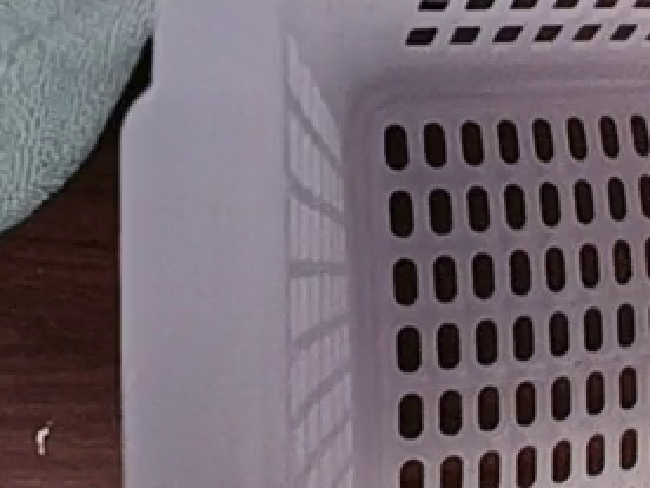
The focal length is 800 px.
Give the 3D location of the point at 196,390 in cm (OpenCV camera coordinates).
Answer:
(-1.3, 1.5, 8.0)

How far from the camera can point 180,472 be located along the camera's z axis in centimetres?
7.8

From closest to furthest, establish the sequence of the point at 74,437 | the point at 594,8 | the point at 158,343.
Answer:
1. the point at 158,343
2. the point at 594,8
3. the point at 74,437

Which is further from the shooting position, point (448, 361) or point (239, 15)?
point (448, 361)

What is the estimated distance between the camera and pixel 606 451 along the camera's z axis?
189 millimetres

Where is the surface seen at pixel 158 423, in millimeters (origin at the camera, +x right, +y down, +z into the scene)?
(-16, 18, 79)

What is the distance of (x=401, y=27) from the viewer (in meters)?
0.157

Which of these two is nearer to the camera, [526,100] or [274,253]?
[274,253]

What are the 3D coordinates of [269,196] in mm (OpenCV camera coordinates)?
(-6, -5, 82)

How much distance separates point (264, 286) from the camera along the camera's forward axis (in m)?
0.082

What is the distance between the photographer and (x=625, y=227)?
0.626 ft

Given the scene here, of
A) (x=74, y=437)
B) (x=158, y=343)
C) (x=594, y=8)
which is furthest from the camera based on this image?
(x=74, y=437)

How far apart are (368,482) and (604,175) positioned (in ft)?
0.301

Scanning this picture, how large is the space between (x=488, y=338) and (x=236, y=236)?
119 millimetres

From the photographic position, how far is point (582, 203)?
192 millimetres

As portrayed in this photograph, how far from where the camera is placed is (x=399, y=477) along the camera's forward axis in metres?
0.181

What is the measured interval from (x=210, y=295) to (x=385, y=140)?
0.111 m

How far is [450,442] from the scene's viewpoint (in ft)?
0.599

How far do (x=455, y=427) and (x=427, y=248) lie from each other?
0.043 metres

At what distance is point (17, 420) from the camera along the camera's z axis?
0.178 meters

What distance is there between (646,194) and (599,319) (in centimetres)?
3.4

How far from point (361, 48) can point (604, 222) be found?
7.6 cm
